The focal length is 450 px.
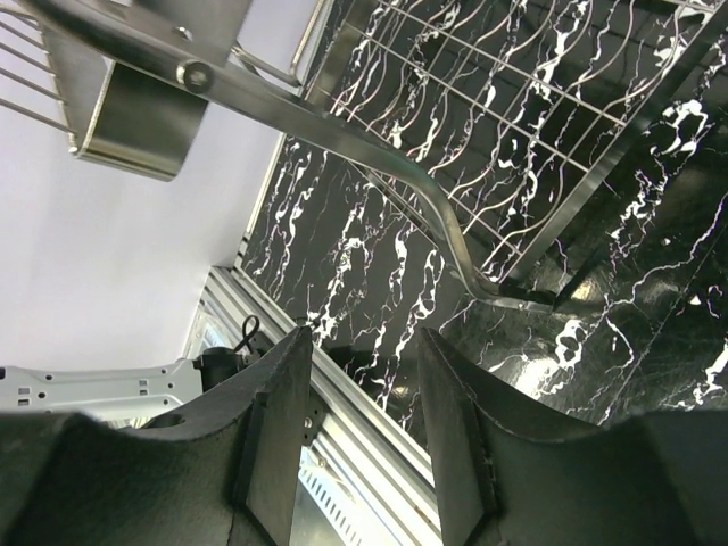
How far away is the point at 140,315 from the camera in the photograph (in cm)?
79.7

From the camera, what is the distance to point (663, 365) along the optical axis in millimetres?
335

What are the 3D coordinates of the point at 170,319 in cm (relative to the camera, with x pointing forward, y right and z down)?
(83.9, -37.5, 7.8)

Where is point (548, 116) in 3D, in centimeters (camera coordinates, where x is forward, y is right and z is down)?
(41.8, 17.0, -15.2)

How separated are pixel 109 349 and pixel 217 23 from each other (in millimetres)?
808

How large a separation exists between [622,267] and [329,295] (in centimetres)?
36.1

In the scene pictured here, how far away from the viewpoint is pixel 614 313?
362 mm

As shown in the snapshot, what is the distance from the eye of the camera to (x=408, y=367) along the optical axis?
50.2cm

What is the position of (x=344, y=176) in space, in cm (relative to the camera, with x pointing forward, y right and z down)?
(61.2, -3.3, -13.9)

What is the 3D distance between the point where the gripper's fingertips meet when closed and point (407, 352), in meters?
0.36

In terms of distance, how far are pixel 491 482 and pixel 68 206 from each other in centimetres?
75.5

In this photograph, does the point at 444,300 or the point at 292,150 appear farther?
the point at 292,150

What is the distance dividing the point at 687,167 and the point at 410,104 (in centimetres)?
30.8

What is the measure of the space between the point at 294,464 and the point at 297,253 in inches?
22.29

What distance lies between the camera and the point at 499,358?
0.43 metres

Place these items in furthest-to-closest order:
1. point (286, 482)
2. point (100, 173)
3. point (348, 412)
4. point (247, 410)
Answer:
point (100, 173) > point (348, 412) > point (286, 482) > point (247, 410)

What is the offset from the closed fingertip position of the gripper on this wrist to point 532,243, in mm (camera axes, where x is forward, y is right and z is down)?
(188, 126, -45)

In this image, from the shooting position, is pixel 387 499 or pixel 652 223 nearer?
pixel 652 223

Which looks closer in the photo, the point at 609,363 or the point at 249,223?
the point at 609,363

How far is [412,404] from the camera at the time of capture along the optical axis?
493 mm

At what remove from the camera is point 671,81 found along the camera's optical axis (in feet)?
0.96

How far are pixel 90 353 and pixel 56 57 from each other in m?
0.71

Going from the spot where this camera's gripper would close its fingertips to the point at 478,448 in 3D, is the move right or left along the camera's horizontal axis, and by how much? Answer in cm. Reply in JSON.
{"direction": "right", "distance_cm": 1.9}

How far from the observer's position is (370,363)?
0.54 m

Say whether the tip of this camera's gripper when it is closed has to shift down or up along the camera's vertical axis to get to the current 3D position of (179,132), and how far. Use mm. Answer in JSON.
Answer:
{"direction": "up", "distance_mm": 67}

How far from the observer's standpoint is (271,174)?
2.477ft

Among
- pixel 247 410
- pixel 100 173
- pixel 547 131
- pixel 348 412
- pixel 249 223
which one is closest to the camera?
pixel 247 410
